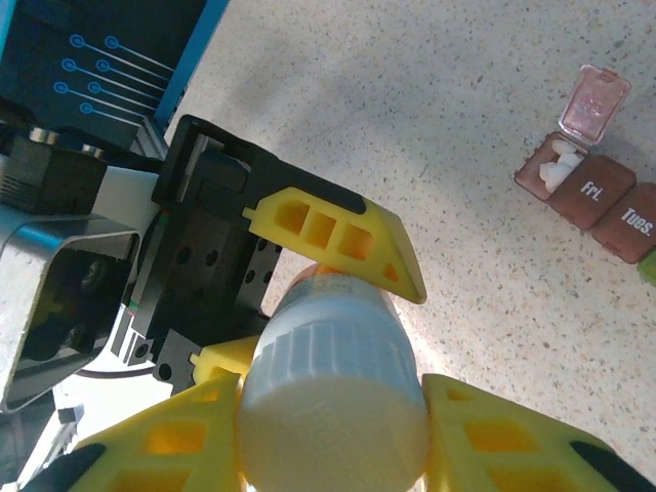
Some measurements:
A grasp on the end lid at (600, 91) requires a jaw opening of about 25 mm.
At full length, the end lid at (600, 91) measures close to 39 mm.
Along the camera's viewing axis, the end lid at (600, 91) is 211 mm out.
